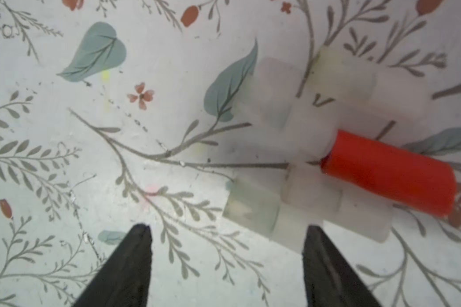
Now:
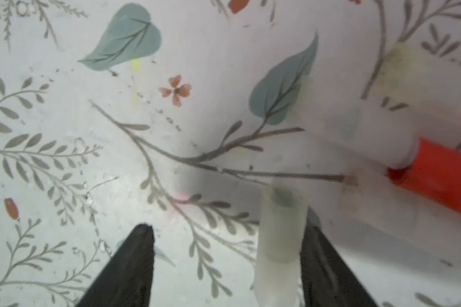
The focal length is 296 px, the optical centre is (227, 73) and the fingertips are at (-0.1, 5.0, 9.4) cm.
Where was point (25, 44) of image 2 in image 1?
[11, 62]
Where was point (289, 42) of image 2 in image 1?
[233, 49]
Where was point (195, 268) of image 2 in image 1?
[166, 252]
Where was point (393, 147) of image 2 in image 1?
[317, 139]
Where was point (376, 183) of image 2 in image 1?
[306, 172]
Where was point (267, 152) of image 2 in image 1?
[222, 146]
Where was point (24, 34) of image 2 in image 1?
[10, 53]
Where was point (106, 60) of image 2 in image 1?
[80, 72]
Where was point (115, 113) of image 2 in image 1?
[91, 118]
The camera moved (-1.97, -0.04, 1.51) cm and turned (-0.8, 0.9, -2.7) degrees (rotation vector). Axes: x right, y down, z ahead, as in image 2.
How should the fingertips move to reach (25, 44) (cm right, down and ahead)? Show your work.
Match in image 1: (11, 62)
Lens distortion: small
Corrected for the turn = (11, 62) rotated by (0.8, -0.9, 2.7) degrees = (4, 47)
Parallax in x = 4 - 25 = -21 px
Pixels from centre = 4 - 227 = -223 px
Depth = (focal length · move right - pixels from centre · move ahead) / parallax = (296 · (-1.97) - (-223) · 1.51) / (-21) = (-583.12 - (-336.73)) / (-21) = -246.39 / (-21) = 11.7 cm
Right of the camera = (x - centre x) · depth / focal length = (25 - 227) · 11.7 / 296 = -8.0 cm
Down from the camera = (y - centre y) · depth / focal length = (44 - 73) · 11.7 / 296 = -1.1 cm
Offset = (right, down, depth) - fingertips = (-8.0, -1.1, 11.7) - (-0.1, 5.0, 9.4) = (-7.9, -6.1, 2.3) cm
Between the fingers? no
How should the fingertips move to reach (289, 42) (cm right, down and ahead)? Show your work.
Match in image 1: (233, 49)
Lens distortion: small
Corrected for the turn = (233, 49) rotated by (0.8, -0.9, 2.7) degrees = (230, 45)
Parallax in x = 230 - 289 = -59 px
Pixels from centre = 230 - 227 = 3 px
Depth = (focal length · move right - pixels from centre · move ahead) / parallax = (296 · (-1.97) - 3 · 1.51) / (-59) = (-583.12 - 4.53) / (-59) = -587.65 / (-59) = 10.0 cm
Right of the camera = (x - centre x) · depth / focal length = (289 - 227) · 10.0 / 296 = 2.1 cm
Down from the camera = (y - centre y) · depth / focal length = (42 - 73) · 10.0 / 296 = -1.0 cm
Offset = (right, down, depth) - fingertips = (2.1, -1.0, 10.0) - (-0.1, 5.0, 9.4) = (2.2, -6.0, 0.6) cm
Between the fingers? no
